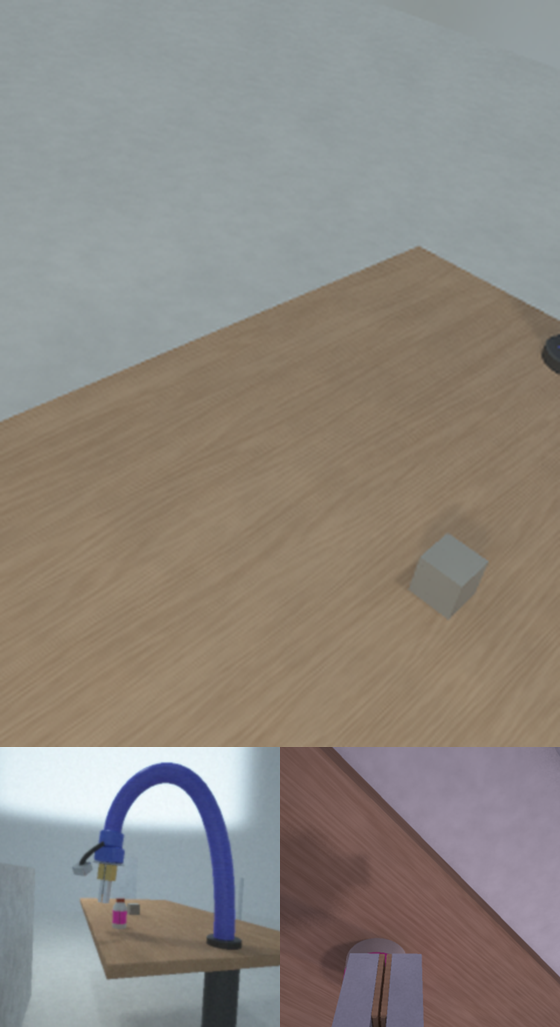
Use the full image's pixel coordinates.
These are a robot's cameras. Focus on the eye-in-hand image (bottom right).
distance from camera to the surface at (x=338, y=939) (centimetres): 21.9
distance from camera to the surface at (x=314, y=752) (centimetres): 15.4
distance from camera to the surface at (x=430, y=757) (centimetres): 80.5
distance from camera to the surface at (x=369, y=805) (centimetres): 17.1
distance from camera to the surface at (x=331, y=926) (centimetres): 21.2
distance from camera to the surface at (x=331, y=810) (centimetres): 17.0
